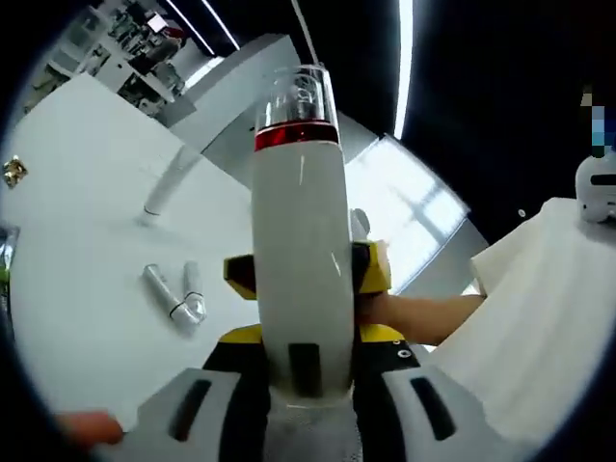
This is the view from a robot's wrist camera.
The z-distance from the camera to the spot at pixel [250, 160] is 3.038 meters.
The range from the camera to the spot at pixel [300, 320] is 0.076 meters.
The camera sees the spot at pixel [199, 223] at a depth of 0.548 meters.
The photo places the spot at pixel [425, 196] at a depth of 2.434 meters.
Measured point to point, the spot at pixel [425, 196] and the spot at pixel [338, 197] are 2.882 meters apart.
